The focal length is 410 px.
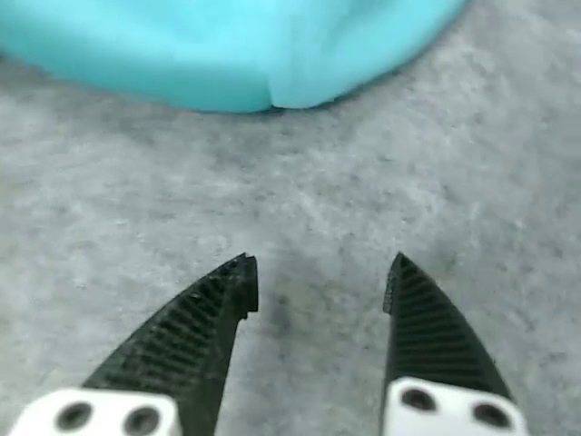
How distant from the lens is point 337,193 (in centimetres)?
14.3

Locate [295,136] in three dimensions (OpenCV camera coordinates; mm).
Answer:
(3, -26, 144)

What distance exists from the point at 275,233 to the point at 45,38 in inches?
3.37

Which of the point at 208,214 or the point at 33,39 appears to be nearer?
the point at 33,39

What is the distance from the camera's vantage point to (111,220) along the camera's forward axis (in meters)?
0.141

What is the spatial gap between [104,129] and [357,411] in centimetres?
12.8

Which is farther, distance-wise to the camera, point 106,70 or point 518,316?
point 518,316

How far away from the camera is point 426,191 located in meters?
0.143

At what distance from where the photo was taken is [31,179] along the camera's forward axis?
14.2 centimetres

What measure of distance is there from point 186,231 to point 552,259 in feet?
0.417

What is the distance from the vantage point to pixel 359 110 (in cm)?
14.6

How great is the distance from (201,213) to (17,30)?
0.072 meters

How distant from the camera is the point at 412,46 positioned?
13.8cm

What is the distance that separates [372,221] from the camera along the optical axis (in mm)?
142

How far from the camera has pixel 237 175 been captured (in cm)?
14.3

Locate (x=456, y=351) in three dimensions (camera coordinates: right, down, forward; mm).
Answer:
(37, 30, 91)

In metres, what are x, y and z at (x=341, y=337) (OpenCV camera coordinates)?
(0.019, 0.042, 0.138)

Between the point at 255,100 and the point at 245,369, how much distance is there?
0.087 metres

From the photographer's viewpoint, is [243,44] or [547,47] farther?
[547,47]

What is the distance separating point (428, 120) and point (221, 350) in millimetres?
104

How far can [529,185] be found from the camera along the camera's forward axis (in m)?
0.146
